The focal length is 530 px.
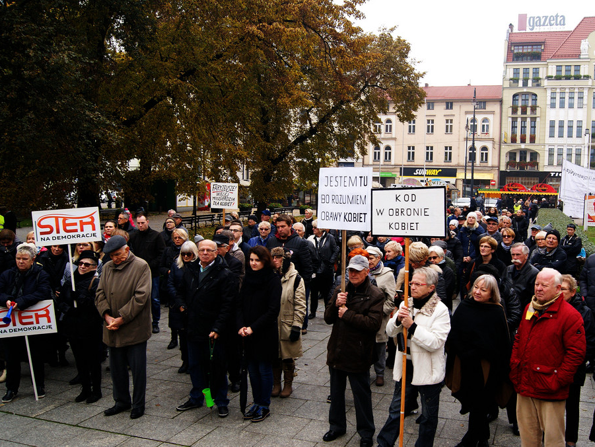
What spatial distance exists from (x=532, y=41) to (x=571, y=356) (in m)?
77.0

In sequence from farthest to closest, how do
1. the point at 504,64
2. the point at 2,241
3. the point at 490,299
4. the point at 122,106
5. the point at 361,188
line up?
the point at 504,64
the point at 122,106
the point at 2,241
the point at 361,188
the point at 490,299

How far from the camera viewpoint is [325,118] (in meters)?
27.5

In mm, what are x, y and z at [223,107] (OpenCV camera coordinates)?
(-2700, -4225, 19285)

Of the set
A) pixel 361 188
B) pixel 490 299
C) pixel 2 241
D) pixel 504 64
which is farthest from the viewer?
pixel 504 64

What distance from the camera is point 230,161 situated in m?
20.0

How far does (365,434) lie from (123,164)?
1445cm

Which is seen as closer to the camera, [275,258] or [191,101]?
[275,258]

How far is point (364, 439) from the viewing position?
5332mm

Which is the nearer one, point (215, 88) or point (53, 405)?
point (53, 405)

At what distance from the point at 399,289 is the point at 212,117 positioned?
13.2m

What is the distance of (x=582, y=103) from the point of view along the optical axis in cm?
6850

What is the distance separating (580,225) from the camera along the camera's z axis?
2799 centimetres

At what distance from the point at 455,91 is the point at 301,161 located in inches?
2012

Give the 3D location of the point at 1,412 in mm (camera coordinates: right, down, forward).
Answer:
(-3584, 2291, 6362)

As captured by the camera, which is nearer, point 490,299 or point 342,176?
point 490,299

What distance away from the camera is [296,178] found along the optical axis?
2882cm

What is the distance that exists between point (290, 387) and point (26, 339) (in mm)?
3493

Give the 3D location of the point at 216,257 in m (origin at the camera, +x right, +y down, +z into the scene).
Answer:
(-0.97, 0.41, 6.33)

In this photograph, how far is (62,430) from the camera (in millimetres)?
5870

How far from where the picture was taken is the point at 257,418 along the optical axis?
605 cm

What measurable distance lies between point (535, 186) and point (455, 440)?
175ft

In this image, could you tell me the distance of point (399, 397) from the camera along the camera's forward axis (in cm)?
536
